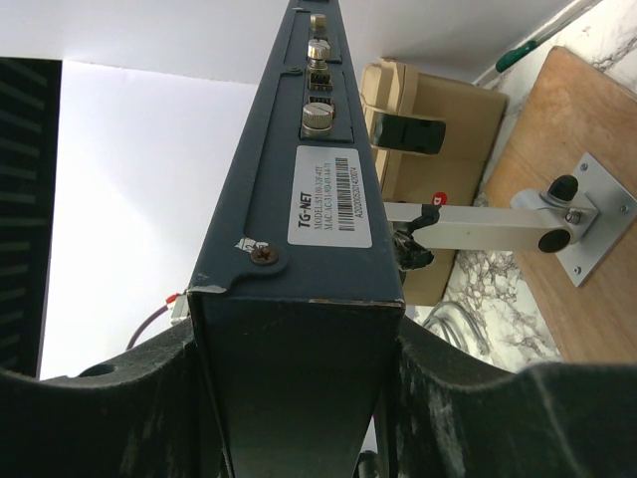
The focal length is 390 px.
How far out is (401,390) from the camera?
7.4 cm

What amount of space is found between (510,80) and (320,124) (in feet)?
1.99

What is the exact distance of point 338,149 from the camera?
127 millimetres

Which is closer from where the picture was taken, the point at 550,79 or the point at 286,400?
the point at 286,400

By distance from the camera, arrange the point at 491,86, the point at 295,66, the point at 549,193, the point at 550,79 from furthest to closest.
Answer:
the point at 491,86 > the point at 550,79 > the point at 549,193 > the point at 295,66

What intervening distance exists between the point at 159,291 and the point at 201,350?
38.67 inches

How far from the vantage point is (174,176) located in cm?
96.2

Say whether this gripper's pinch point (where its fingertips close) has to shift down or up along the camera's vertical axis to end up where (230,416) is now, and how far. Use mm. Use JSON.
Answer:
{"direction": "down", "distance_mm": 29}

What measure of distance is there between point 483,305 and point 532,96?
0.31 m

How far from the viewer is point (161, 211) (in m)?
0.97

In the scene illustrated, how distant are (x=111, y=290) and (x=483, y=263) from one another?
2.863 feet

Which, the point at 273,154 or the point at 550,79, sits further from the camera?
the point at 550,79

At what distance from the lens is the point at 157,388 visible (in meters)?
0.07

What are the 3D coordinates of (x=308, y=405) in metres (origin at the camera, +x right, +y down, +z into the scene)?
(-0.004, 0.044, 0.104)

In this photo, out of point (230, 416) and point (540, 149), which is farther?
point (540, 149)

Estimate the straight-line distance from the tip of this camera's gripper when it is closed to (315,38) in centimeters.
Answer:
14.9

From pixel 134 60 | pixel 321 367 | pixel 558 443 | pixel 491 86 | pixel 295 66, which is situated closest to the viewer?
pixel 558 443

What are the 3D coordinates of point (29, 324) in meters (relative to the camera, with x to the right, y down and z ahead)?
(-2.121, 0.598, 2.796)

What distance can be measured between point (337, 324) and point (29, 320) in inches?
137.08

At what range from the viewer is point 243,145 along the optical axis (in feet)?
0.40

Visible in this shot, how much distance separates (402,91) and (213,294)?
0.56m

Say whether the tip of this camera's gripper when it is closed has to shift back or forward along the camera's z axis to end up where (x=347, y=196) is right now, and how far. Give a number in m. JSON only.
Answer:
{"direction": "back", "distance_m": 0.041}

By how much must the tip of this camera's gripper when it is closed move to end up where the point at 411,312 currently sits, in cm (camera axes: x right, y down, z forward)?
(23.2, 15.7, 83.1)

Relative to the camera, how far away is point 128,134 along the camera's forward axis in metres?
0.95

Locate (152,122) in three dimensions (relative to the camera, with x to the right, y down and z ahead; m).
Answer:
(-0.412, -0.290, 0.947)

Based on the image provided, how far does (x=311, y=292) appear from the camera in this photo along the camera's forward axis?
3.20 inches

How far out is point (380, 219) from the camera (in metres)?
0.10
